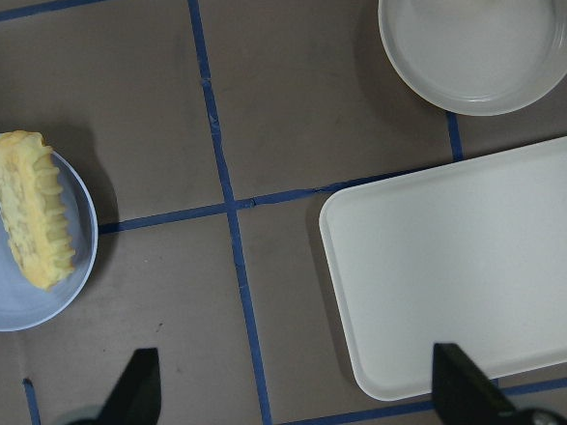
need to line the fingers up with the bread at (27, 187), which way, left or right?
Left, that's it.
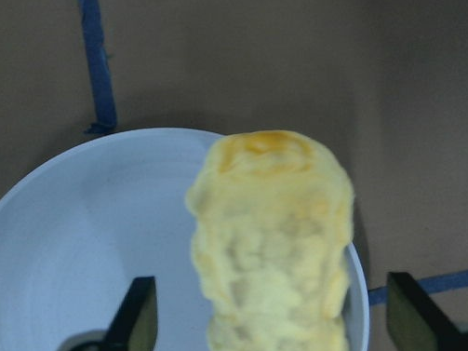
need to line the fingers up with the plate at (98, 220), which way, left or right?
Left, that's it.
